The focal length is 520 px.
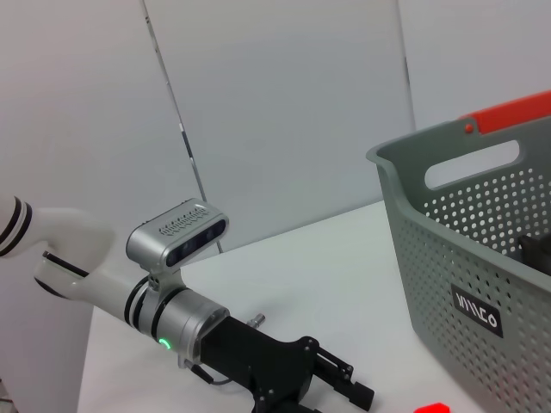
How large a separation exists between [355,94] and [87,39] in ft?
1.398

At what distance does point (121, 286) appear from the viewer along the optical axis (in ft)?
1.707

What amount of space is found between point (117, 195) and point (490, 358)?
25.14 inches

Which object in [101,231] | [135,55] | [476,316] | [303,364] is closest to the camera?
[476,316]

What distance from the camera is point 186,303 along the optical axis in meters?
0.503

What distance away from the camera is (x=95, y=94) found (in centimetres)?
79.5

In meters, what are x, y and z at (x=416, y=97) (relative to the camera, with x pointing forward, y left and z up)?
(0.898, -0.232, 0.190)

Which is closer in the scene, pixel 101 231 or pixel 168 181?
pixel 101 231

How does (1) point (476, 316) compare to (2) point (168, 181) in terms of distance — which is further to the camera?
(2) point (168, 181)

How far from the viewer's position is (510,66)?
0.778 m

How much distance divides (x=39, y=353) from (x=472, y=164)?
0.812 metres

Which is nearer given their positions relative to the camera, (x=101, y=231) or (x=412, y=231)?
(x=412, y=231)

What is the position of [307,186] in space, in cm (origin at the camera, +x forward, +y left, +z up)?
(91.1, -4.7, 3.9)

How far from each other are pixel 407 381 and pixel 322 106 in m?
0.511

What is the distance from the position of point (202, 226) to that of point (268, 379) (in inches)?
6.04

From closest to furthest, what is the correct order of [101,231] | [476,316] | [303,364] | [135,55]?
[476,316] → [303,364] → [101,231] → [135,55]

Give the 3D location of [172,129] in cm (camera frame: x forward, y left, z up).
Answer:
(83.5, 17.3, 12.6)

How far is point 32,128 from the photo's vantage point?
79.2 cm

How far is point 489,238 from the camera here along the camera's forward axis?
0.574 m

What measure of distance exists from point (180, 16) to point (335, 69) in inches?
10.13

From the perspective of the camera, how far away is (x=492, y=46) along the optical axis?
2.569ft

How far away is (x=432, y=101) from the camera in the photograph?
0.898 metres

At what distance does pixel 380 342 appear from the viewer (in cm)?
55.4
